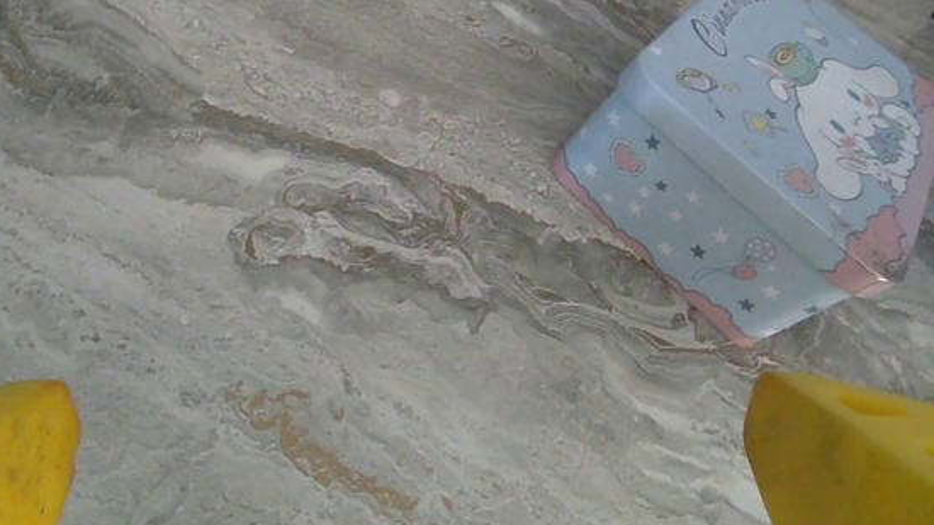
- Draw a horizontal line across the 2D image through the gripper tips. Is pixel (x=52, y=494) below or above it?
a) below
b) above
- a)
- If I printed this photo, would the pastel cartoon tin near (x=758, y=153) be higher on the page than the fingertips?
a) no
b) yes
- b)
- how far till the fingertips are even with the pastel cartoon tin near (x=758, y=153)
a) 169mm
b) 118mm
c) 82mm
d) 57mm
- a)
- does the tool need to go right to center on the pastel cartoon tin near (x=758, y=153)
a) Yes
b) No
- a)
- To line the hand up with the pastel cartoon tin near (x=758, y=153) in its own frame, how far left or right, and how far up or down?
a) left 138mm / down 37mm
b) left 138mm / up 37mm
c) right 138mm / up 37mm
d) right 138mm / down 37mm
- d)
